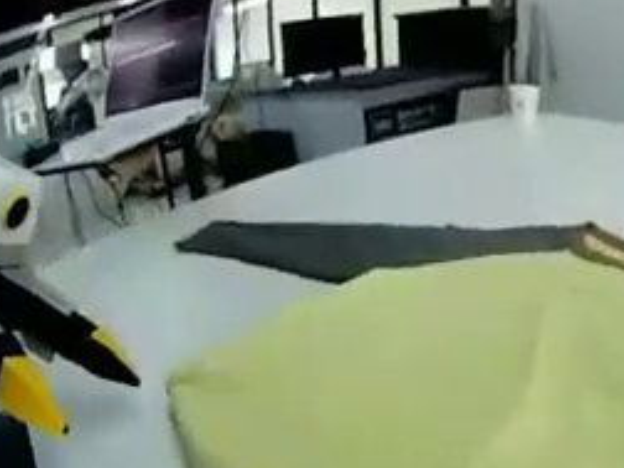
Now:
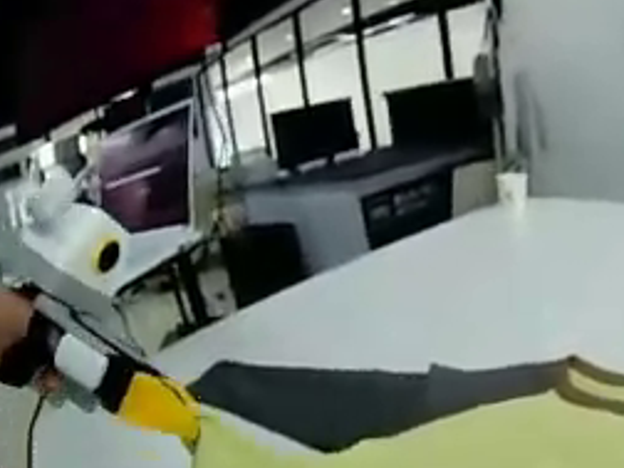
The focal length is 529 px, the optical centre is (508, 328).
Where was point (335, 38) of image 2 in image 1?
out of view
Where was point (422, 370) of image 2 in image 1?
[436, 225]
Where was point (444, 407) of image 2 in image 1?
[458, 253]
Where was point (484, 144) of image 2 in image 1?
[492, 71]
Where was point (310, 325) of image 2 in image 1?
[314, 192]
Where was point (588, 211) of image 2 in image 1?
[597, 128]
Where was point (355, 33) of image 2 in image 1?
out of view
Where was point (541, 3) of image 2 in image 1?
out of view
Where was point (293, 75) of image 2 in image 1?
out of view
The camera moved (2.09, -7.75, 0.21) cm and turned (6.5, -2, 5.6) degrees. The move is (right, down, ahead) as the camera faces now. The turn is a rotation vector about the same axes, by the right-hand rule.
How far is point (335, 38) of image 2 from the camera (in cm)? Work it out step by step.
Same point in image 1: out of view, so can't triangulate
Depth: about 391.9 cm
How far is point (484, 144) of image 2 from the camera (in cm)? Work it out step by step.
Same point in image 1: (492, 71)
Lens distortion: too large to triangulate
Depth: about 293.2 cm
